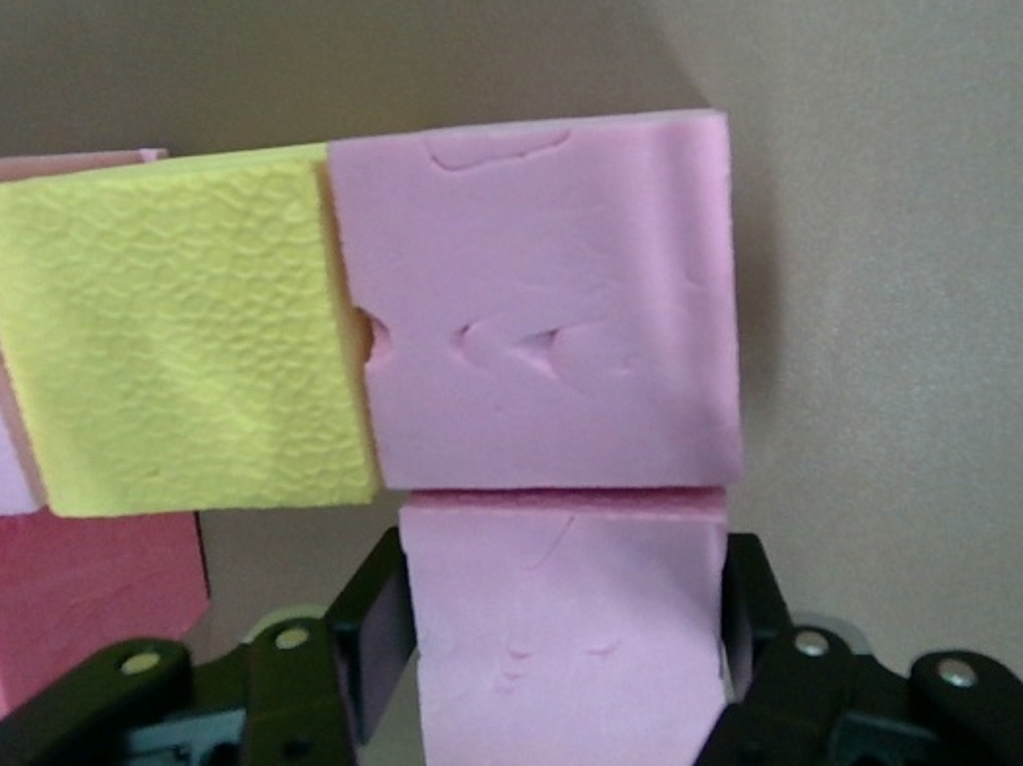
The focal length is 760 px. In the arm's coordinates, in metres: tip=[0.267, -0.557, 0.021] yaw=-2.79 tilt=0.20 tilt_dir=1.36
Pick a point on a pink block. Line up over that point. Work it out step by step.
Pink block: pixel (558, 645)
Spot straight below the gripper: (572, 591)
Gap right in the image ≈ 0.001 m
Gap up in the image ≈ 0.007 m (measured in the arm's xy plane; from this camera angle, the point appears below the landing spot)
Image right, in the arm's axes = (cos(yaw), sin(yaw)) = (cos(-2.79), sin(-2.79)) = (-0.939, -0.344)
Image up, in the arm's axes = (-sin(yaw), cos(yaw)) = (0.344, -0.939)
Move = gap right × image right + gap up × image up = 0.001 × (-0.939, -0.344) + 0.007 × (0.344, -0.939) = (0.001, -0.007) m
New position = tip + move = (0.267, -0.557) + (0.001, -0.007) = (0.268, -0.564) m
Length of the move = √(0.001² + (-0.007)²) = 0.007 m
Lined up to begin with (within 0.02 m)? 0.007 < 0.02, so yes
